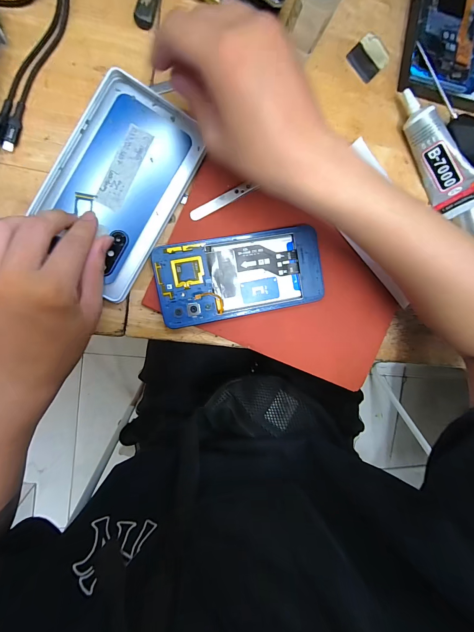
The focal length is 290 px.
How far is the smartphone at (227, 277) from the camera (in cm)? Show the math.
Opposite edges: (155, 288), (321, 263)
True size across the view ≈ 16.1 cm
Size in pixels = sqrt((321 - 155)^2 + (288 - 263)^2) = 168 px
Depth = focal length * true size / size in pixels = 290 * 16.1 / 168 = 27.8 cm
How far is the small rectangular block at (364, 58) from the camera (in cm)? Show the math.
Opposite edges: (382, 42), (354, 71)
True size across the view ≈ 4.1 cm
Size in pixels = sqrt((382 - 354)^2 + (71 - 42)^2) = 40 px
Depth = focal length * true size / size in pixels = 290 * 4.1 / 40 = 29.7 cm
